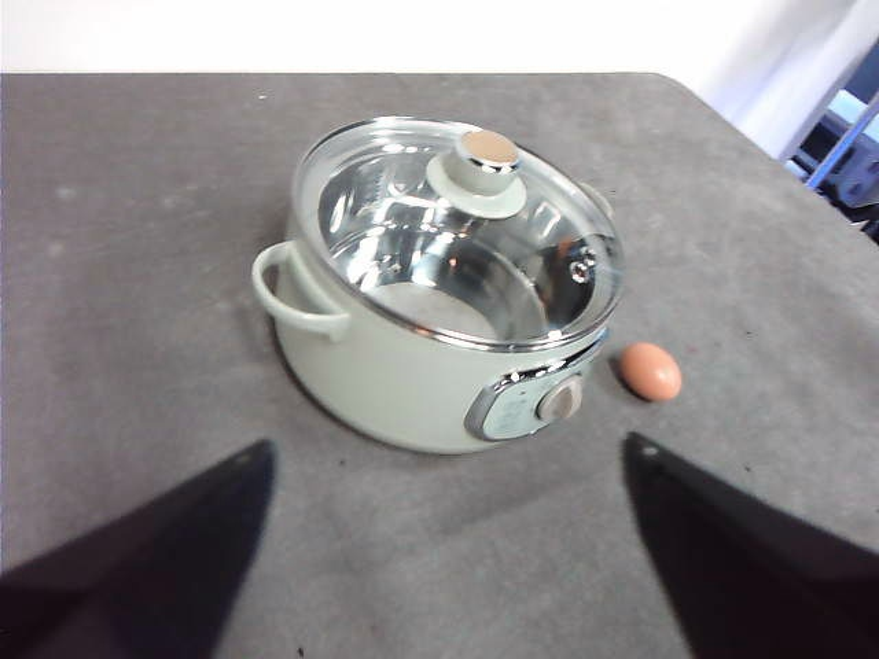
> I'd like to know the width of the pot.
Roughly 8.4 in
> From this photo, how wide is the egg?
Roughly 2.3 in
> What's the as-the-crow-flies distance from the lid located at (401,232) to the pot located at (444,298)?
Roughly 3.0 in
